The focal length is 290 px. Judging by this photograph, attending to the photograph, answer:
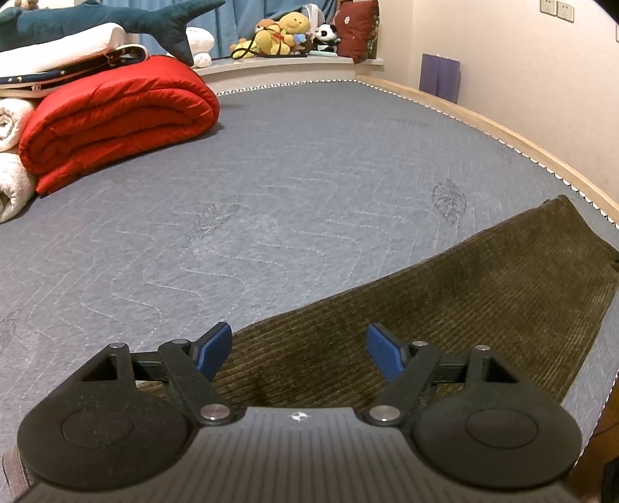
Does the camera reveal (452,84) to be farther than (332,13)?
No

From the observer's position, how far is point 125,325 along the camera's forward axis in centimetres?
29.0

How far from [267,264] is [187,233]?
146mm

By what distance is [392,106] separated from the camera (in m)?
0.96

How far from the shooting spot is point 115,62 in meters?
0.54

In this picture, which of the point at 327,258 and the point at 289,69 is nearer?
the point at 327,258

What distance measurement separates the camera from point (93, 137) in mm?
563

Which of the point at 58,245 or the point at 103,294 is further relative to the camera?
the point at 58,245

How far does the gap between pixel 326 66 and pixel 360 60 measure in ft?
0.66

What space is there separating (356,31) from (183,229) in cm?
143.2

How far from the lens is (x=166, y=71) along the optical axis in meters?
0.58

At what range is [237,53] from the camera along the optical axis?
1280 millimetres

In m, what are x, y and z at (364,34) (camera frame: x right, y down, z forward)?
(0.329, -1.169, 1.130)

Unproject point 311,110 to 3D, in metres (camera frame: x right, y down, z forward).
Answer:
(0.034, -0.507, 0.888)

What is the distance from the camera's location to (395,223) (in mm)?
423

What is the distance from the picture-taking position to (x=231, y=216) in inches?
17.37

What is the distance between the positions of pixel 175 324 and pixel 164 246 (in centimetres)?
14.7

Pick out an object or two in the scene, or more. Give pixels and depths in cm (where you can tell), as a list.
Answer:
- shark plush (115, 19)
- little panda (327, 37): 123.7 cm
- dark red cushion (357, 27): 112.3 cm
- folded red duvet (115, 115): 54.9 cm
